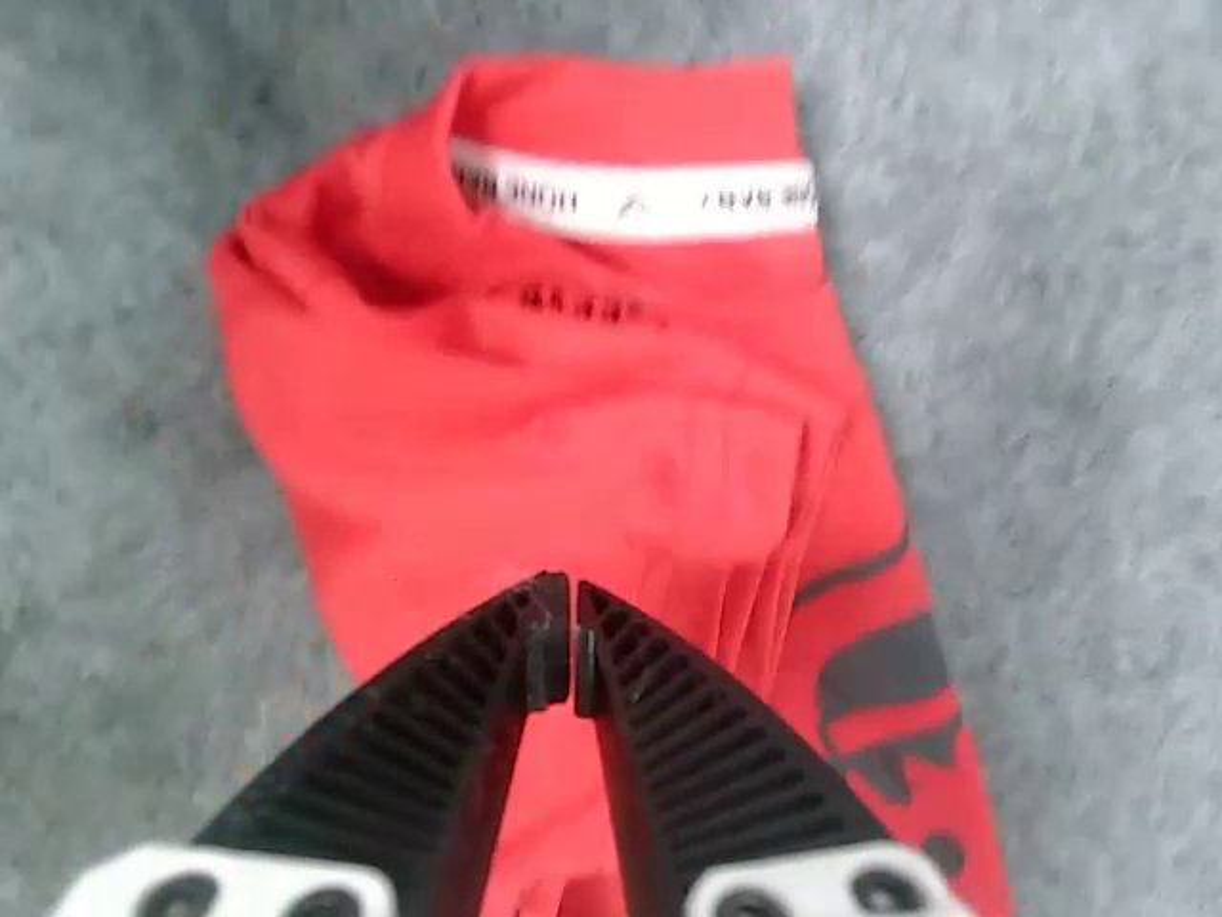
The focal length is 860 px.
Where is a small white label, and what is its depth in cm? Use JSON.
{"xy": [596, 201], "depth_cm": 16.0}
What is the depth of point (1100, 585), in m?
0.194
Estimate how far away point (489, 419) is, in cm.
15.8
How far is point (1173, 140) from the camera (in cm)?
17.1
